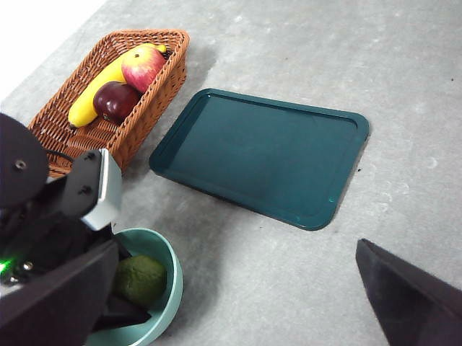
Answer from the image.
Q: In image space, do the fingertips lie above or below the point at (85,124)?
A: below
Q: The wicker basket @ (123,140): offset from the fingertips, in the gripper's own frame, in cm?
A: 14.7 to the left, then 4.2 down, then 30.5 forward
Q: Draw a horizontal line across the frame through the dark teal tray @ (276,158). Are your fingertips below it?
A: yes
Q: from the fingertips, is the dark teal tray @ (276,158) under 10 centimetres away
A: no
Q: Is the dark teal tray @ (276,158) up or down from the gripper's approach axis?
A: down
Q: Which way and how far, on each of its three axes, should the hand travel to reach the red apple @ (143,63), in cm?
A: 13.8 to the left, then 4.8 up, then 40.5 forward
